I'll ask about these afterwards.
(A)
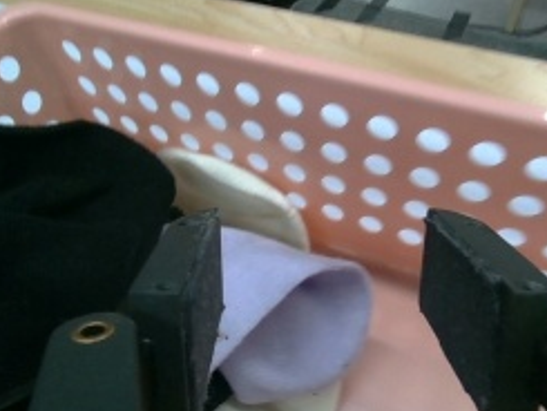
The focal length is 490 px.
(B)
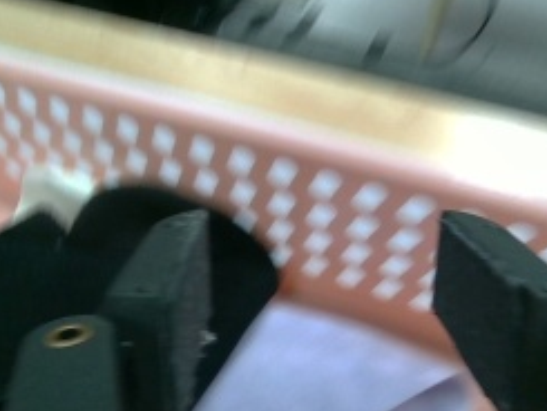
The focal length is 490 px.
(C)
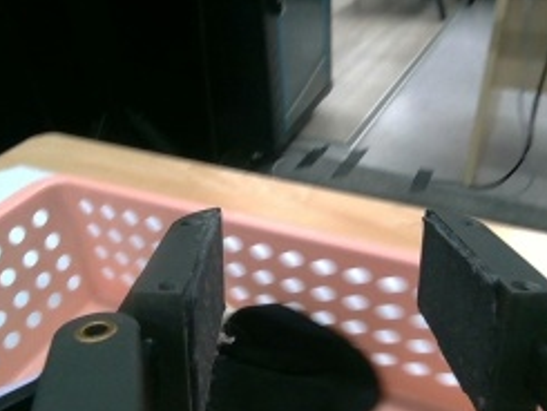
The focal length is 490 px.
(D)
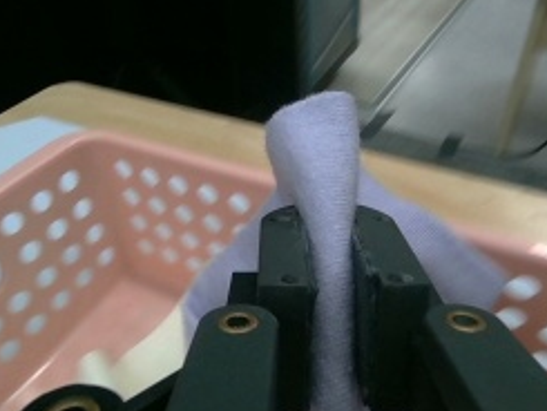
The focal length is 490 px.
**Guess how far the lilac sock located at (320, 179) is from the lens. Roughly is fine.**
about 0.10 meters

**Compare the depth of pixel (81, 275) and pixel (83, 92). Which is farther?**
pixel (83, 92)

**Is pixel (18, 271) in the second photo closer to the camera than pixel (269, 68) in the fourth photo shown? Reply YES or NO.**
YES

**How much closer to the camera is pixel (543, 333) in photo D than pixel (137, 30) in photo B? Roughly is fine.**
0.22 meters

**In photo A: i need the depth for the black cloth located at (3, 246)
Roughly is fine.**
about 0.13 meters

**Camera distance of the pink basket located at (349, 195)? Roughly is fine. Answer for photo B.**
about 0.16 meters

